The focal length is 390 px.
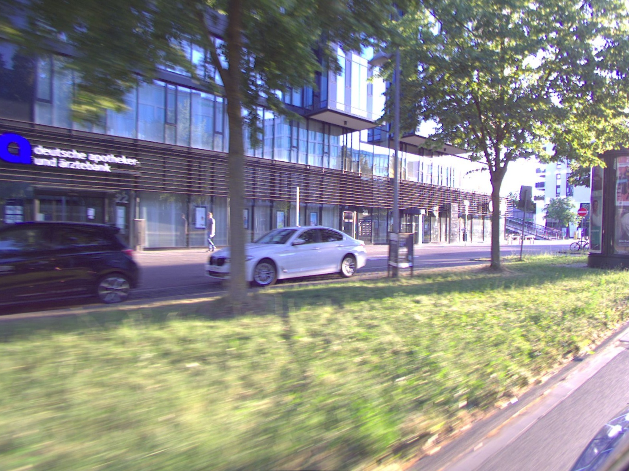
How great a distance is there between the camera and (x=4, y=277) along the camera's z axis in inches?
228

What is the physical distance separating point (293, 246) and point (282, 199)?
14.5 meters

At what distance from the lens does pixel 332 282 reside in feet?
29.6

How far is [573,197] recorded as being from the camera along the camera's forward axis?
6589cm

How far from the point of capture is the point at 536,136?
12461mm

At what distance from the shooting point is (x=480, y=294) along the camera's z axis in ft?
27.5

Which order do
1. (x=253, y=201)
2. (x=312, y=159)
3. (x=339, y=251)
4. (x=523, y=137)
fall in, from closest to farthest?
(x=339, y=251), (x=523, y=137), (x=253, y=201), (x=312, y=159)

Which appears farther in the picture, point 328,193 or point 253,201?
point 328,193

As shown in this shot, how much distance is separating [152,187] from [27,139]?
5199 millimetres

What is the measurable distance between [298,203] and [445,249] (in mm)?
9501

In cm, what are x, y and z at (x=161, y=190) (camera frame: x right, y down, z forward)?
(-724, -205, 1825)

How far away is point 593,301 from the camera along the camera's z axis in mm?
6896

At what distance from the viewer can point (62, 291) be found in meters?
6.36

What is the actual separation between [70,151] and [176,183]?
495 cm

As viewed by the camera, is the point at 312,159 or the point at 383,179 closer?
the point at 312,159

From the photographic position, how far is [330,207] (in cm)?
2676

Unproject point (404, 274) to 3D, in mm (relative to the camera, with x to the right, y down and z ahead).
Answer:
(2592, 1076, 11380)

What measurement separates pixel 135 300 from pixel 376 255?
1350 cm

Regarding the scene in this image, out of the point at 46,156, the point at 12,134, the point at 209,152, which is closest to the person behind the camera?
the point at 12,134

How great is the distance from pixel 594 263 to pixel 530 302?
32.5ft

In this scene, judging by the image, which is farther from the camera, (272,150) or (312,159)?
(312,159)

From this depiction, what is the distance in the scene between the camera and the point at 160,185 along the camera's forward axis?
18.7m

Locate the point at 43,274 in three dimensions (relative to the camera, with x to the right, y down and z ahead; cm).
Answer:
(-431, 60, 612)
